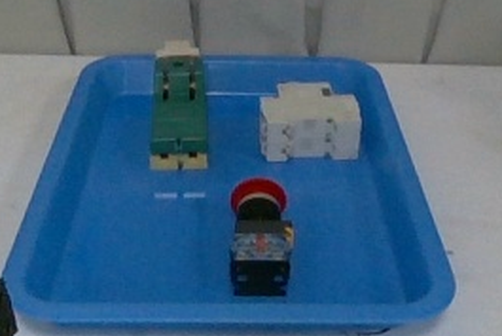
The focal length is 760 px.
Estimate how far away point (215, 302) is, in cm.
47.1
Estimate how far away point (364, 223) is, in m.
0.540
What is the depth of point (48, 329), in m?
0.453
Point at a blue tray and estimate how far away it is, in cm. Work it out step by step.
Location: (122, 243)
Opposite edges: (34, 189), (422, 195)
Span in pixels = √((422 − 34)² + (195 − 189)²) = 388 px
Actual span ≈ 26.5 cm
Depth = focal length × actual span ÷ span in pixels = 760 × 26.5 ÷ 388 = 51.9 cm
